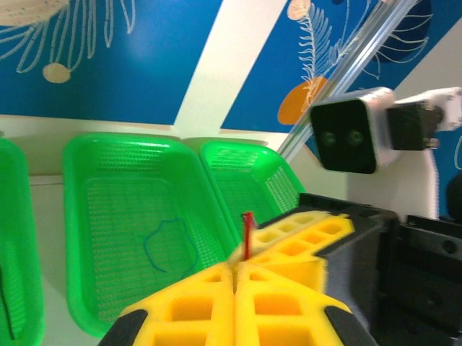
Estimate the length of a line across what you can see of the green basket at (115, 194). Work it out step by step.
Actual size ≈ 26.3 cm
Edge pixels: (66, 235), (228, 230)
Size in the image = √((228 - 66)² + (235 - 230)²) = 162 px
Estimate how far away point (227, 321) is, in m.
0.06
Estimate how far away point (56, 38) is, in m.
0.40
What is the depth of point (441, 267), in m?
0.12
